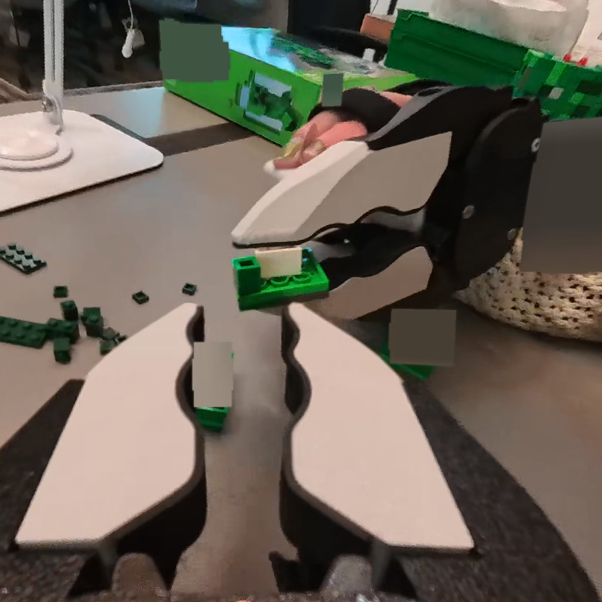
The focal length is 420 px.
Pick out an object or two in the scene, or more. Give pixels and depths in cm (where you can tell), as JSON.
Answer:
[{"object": "bright green brick", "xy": [211, 417]}, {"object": "small green sub-assembly", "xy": [274, 285], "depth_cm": 14.9}]

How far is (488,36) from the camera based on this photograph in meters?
0.651

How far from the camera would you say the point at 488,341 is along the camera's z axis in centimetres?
32.0

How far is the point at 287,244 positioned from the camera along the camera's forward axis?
5.94 inches

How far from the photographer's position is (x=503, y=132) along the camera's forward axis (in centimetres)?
18.7

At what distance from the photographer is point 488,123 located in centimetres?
18.7

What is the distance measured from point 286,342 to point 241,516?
9.8 cm

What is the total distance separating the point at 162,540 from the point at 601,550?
23.0 cm

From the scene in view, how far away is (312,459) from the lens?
75 mm

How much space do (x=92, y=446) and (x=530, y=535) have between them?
0.074m

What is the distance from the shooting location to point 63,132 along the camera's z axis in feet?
1.365

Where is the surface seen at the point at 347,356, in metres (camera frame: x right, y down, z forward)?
(0.010, 0.014, 0.105)

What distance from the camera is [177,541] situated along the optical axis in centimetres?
6.7

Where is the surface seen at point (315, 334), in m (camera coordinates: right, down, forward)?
(0.003, 0.010, 0.112)
